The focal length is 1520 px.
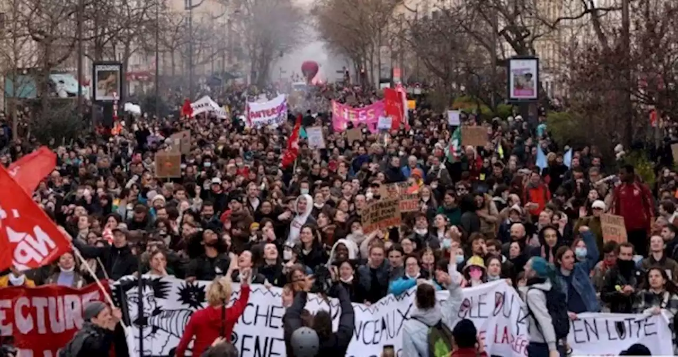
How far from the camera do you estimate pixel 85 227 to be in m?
15.0

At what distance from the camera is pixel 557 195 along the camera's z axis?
18.5m

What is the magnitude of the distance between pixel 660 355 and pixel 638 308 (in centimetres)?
42

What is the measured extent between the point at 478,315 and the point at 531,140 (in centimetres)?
1887

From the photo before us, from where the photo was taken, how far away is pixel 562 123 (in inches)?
1302

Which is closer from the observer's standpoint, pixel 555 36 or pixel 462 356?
pixel 462 356

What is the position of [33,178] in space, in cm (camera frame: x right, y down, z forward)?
(-218, 0, 1085)

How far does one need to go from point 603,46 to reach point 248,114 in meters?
13.4

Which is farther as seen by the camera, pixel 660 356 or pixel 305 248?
pixel 305 248

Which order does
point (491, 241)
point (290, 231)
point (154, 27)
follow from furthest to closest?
point (154, 27) > point (290, 231) > point (491, 241)

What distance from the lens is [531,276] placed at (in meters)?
10.1

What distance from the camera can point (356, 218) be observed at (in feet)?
49.8

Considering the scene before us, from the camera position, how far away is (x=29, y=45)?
185 ft

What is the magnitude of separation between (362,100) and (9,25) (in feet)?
101

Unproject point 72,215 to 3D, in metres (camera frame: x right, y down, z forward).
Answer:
(-2.91, 0.40, 16.59)

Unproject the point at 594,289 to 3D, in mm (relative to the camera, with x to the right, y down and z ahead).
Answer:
(1908, 833, 11344)

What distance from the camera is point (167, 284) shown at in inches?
448

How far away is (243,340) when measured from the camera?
1112 centimetres

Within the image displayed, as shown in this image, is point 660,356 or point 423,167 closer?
point 660,356

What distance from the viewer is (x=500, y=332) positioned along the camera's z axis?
11.1 meters

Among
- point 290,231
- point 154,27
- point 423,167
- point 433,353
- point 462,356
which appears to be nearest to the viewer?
point 462,356

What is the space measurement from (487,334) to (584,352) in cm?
75

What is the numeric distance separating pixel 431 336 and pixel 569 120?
2356 cm
